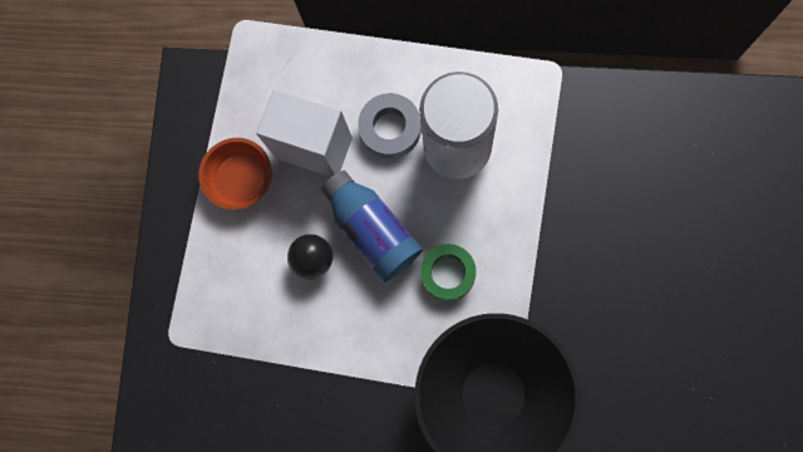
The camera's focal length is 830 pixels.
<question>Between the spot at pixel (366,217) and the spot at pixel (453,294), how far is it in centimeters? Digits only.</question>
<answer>11</answer>
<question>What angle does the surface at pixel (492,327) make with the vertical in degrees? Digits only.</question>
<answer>27</answer>
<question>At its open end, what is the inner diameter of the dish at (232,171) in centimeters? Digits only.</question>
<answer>6</answer>
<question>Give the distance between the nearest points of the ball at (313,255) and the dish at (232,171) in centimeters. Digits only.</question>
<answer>5</answer>
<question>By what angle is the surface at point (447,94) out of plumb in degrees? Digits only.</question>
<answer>90</answer>
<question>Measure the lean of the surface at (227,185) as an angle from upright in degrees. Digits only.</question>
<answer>90</answer>
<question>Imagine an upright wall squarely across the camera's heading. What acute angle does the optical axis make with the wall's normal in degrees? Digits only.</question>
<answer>79</answer>
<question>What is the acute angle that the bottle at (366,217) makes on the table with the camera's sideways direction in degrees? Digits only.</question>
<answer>51</answer>
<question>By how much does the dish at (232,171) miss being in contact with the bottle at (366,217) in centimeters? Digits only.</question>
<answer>5</answer>
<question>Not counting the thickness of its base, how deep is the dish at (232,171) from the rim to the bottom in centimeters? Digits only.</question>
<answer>2</answer>
